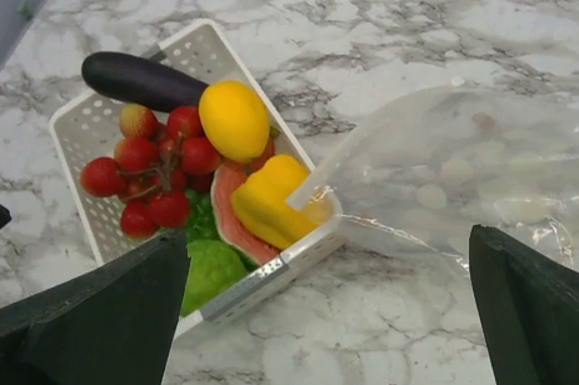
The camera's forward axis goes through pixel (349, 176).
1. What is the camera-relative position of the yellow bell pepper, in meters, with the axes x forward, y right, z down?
(0.438, -0.076, 0.033)
